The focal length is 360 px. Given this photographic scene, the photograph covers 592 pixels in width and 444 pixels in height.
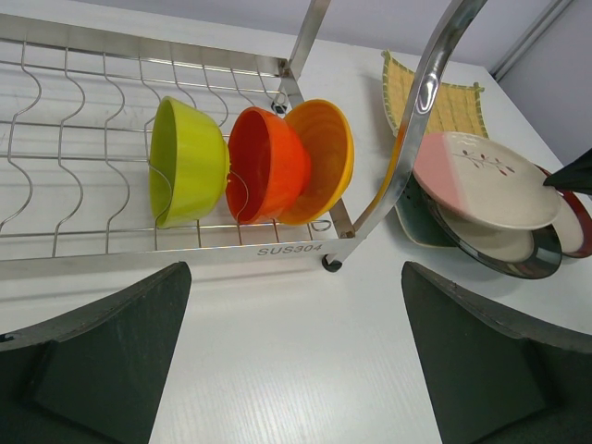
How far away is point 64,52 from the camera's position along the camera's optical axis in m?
0.45

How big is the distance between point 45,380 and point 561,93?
1055mm

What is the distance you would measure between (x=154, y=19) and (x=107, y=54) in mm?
171

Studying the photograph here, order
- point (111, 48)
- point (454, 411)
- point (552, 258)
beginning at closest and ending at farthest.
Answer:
1. point (454, 411)
2. point (111, 48)
3. point (552, 258)

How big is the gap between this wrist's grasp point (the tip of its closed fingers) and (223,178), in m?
0.17

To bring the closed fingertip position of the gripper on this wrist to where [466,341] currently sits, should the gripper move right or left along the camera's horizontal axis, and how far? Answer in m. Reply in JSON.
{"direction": "right", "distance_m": 0.045}

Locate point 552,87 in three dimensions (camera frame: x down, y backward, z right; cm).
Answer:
(-32.8, -83.8, 59.5)

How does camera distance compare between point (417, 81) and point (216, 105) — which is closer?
point (417, 81)

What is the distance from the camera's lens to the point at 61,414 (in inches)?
2.78

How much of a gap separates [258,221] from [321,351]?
0.14m

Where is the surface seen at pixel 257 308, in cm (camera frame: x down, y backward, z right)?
(8.1, -36.5, -4.1)

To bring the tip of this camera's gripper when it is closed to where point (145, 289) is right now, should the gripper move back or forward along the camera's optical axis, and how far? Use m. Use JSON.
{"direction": "back", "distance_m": 0.039}

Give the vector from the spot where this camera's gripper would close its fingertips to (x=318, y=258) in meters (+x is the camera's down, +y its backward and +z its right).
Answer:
(0.018, -0.272, 0.025)

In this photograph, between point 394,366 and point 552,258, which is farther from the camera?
point 552,258

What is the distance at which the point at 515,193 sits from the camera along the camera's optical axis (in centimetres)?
50.4

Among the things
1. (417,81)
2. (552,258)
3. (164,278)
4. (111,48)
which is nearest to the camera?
(164,278)

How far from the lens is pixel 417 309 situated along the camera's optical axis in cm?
13.1

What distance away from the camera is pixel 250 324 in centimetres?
35.4

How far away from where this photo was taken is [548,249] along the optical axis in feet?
1.64

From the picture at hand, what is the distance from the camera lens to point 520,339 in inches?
2.81

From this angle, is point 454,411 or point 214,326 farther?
point 214,326

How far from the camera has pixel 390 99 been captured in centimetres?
60.6

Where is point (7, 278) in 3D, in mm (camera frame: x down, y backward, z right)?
(43, -299, -242)

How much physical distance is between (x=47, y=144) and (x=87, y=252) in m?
0.14

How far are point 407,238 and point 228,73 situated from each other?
0.35 m

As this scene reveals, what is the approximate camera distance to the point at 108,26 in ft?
1.70
